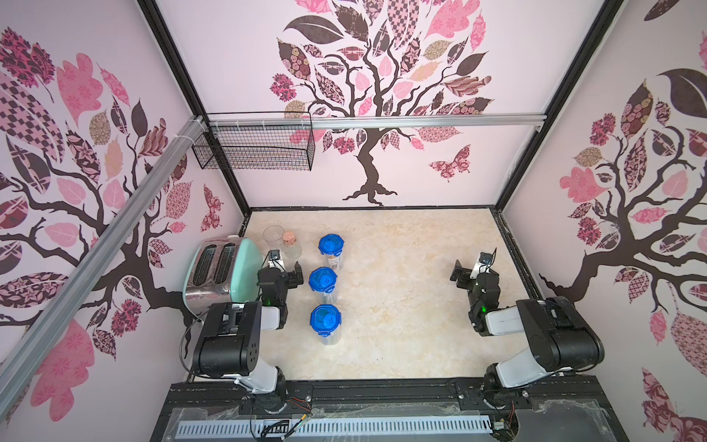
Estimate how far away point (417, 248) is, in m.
1.092
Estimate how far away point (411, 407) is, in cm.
74.2
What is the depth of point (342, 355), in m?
0.835
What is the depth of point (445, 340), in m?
0.871
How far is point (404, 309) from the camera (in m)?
0.929
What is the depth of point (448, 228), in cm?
116.0
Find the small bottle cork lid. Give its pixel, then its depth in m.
(289, 238), 0.991 m
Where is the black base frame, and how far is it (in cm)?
(450, 397), 76.4 cm
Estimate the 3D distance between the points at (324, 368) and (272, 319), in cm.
28.2
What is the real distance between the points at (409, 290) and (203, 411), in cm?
71.7
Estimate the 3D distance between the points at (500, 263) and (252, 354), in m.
0.942
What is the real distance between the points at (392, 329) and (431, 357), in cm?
14.2
